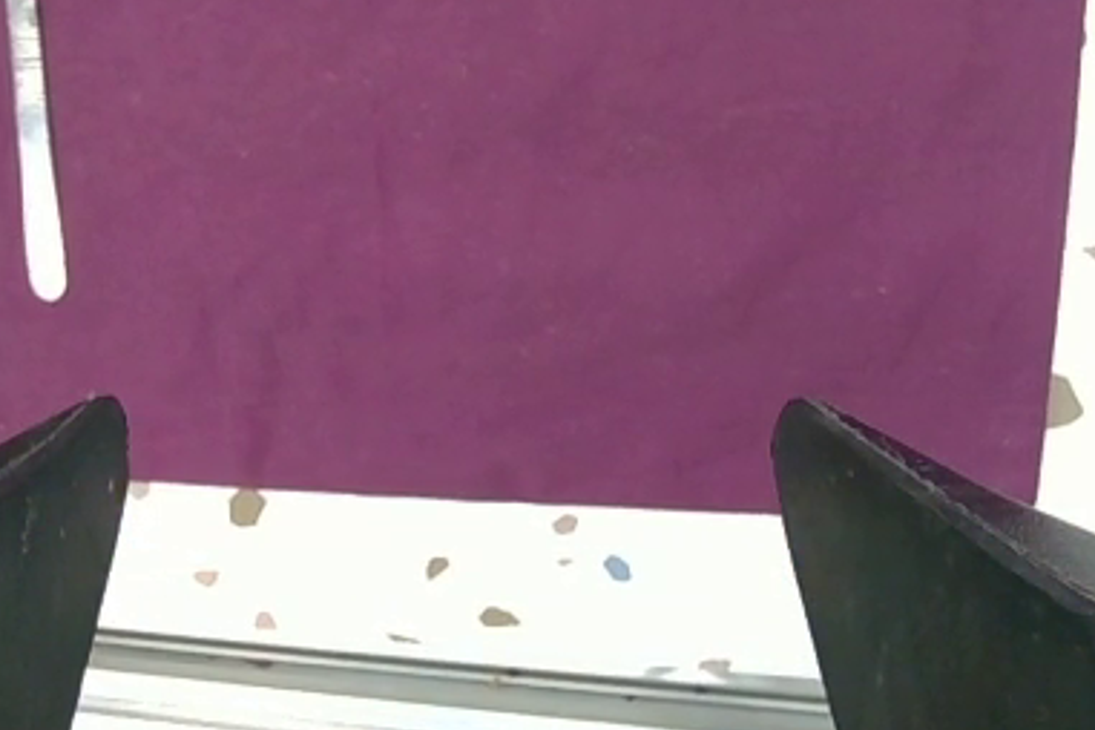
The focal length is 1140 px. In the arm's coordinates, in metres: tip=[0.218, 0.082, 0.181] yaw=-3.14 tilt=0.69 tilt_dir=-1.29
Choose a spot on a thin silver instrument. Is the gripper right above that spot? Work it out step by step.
Thin silver instrument: pixel (44, 242)
Where the gripper would land: (593, 222)
Gap right in the image ≈ -0.169 m
Gap up in the image ≈ -0.012 m
Image right, in the arm's axes = (cos(yaw), sin(yaw)) = (cos(-3.14), sin(-3.14)) = (-1.000, -0.002)
Image up, in the arm's axes = (-sin(yaw), cos(yaw)) = (0.002, -1.000)
Move = gap right × image right + gap up × image up = -0.169 × (-1.000, -0.002) + (-0.012) × (0.002, -1.000) = (0.169, 0.012) m
New position = tip + move = (0.218, 0.082) + (0.169, 0.012) = (0.387, 0.094) m
Distance to move = √(0.169² + 0.012²) = 0.169 m
Lined up (within 0.02 m)? 0.169 ≥ 0.02, so no
